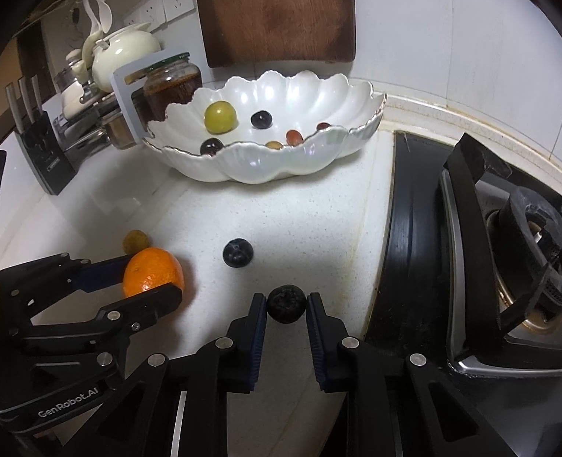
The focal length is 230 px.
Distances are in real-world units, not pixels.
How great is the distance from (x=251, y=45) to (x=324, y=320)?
40.3 centimetres

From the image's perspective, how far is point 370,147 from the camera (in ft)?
0.838

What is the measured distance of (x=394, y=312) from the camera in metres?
0.124

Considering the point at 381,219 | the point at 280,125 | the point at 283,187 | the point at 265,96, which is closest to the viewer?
the point at 381,219

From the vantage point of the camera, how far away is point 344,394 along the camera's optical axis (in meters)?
0.099

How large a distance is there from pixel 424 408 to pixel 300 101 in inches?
15.16

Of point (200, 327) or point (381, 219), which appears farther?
point (381, 219)

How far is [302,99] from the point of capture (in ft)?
1.066

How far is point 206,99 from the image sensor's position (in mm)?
308

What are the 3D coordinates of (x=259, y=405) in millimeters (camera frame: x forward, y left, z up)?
(100, 13, -100)

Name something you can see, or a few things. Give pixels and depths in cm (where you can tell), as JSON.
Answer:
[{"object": "dark berry", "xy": [286, 304], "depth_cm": 11.8}, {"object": "gas stove", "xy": [504, 243]}, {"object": "knife block", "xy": [43, 150]}, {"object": "white scalloped bowl", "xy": [283, 165], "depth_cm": 17.1}, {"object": "blueberry", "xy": [238, 253], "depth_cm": 15.8}, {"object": "small yellow-brown fruit", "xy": [135, 241], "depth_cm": 17.0}]

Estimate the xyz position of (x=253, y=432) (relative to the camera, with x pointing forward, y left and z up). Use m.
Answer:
(0.088, 0.016, -0.114)

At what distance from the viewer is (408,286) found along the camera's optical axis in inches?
5.27

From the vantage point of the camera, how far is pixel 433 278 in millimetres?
133

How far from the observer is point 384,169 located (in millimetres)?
225

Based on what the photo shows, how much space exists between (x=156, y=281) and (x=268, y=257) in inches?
3.22

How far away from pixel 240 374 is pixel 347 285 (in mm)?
100

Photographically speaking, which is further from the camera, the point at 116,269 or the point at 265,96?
the point at 265,96
